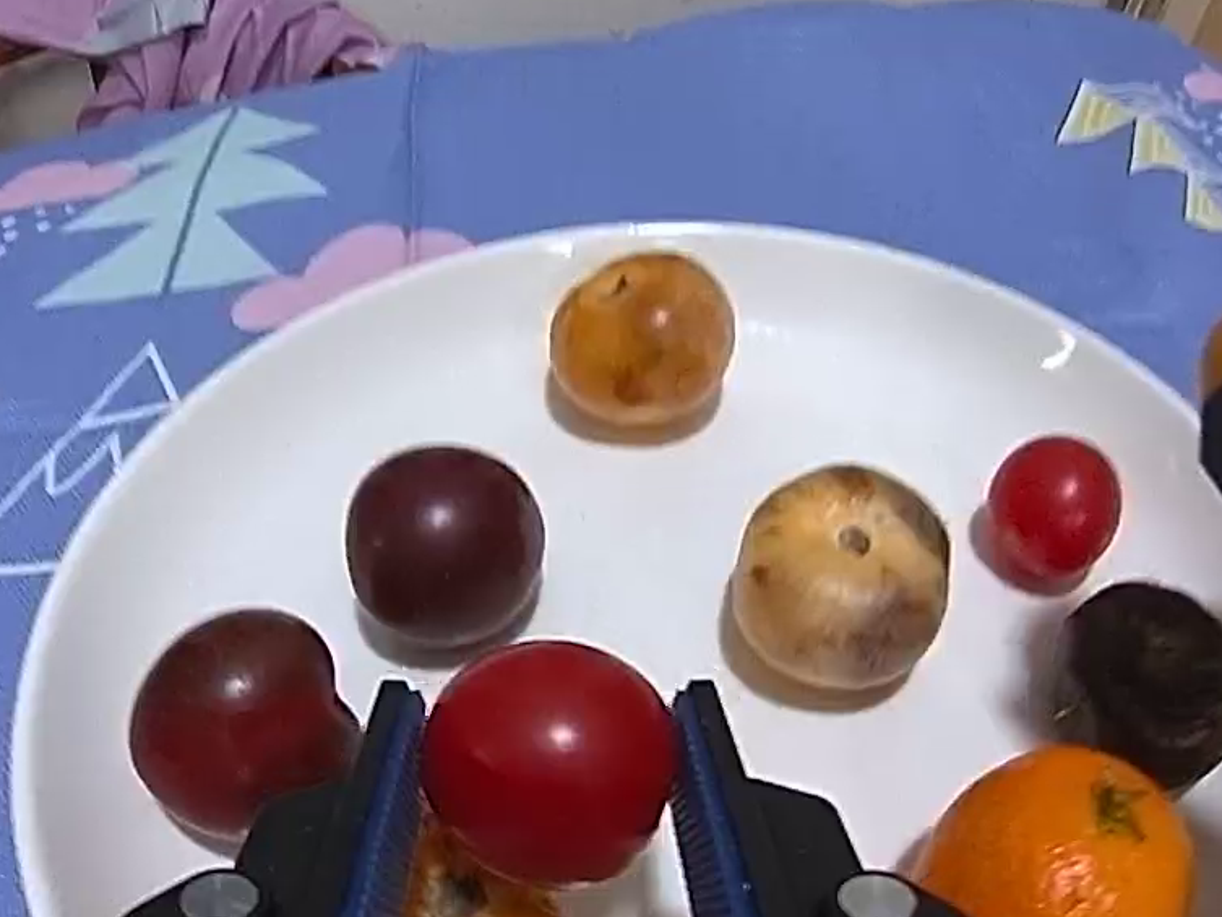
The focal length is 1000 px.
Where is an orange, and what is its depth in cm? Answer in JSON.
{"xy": [1067, 859], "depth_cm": 11.6}
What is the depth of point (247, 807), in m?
0.150
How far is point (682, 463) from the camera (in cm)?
23.7
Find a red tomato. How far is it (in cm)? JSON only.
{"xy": [544, 749], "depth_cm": 10.5}
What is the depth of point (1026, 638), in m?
0.192
